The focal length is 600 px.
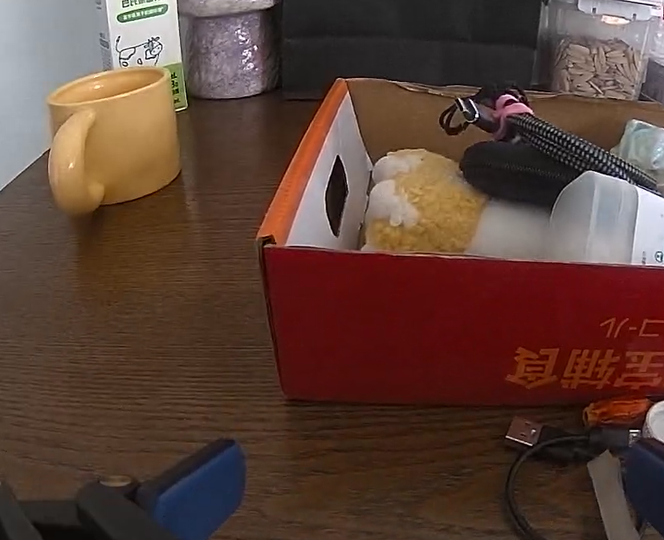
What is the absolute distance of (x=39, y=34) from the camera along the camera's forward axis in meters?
0.700

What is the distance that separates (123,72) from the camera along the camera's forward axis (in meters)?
0.441

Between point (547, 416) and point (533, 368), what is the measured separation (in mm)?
25

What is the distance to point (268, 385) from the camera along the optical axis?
24.7cm

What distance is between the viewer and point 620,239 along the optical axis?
0.203m

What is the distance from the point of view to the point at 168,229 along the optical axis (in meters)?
0.374

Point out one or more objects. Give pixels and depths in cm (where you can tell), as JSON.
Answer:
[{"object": "yellow plush toy", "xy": [424, 200], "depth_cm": 25.9}, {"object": "red cardboard box", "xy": [603, 346], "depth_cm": 20.0}, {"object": "thin black USB cable", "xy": [547, 484]}, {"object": "white bottle", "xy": [659, 234], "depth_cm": 20.4}, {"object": "yellow mug", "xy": [110, 145], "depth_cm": 38.2}, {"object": "coiled braided cable", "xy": [547, 145]}]

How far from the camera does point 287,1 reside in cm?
56.1

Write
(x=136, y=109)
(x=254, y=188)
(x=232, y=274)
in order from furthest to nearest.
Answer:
(x=254, y=188) → (x=136, y=109) → (x=232, y=274)

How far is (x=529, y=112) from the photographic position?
0.269 meters

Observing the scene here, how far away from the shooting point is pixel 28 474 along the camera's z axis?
20.8 centimetres

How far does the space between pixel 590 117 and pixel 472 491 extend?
0.287m

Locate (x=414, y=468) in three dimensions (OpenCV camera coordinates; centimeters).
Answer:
(2.8, 7.1, 20.5)

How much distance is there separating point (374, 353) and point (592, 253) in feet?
0.286

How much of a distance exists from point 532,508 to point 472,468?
27mm

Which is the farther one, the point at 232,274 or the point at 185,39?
the point at 185,39

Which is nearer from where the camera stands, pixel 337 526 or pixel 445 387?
pixel 337 526

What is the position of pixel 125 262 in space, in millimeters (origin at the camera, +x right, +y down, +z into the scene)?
(-123, -5, 341)
